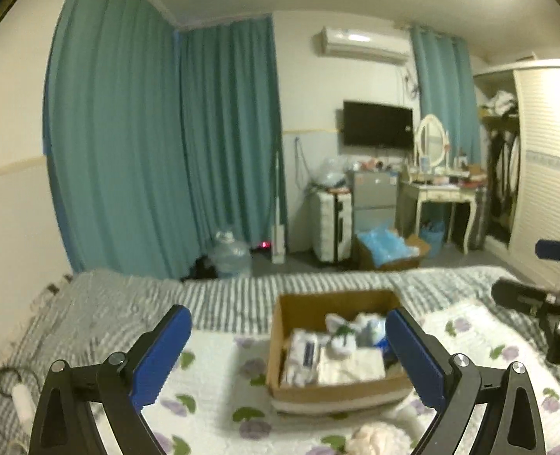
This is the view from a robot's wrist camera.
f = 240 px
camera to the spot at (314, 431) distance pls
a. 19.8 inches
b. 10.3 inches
b. 10.3 inches
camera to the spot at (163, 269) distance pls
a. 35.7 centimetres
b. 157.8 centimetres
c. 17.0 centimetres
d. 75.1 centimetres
b. 157.8 centimetres
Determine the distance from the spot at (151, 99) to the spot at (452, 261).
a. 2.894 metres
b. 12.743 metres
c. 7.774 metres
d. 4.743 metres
a. 2.894 metres
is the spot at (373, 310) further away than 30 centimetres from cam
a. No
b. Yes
b. Yes
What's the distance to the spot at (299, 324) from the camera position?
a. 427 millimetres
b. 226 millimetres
a. 427 millimetres
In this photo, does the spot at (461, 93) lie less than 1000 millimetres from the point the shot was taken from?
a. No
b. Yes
a. No
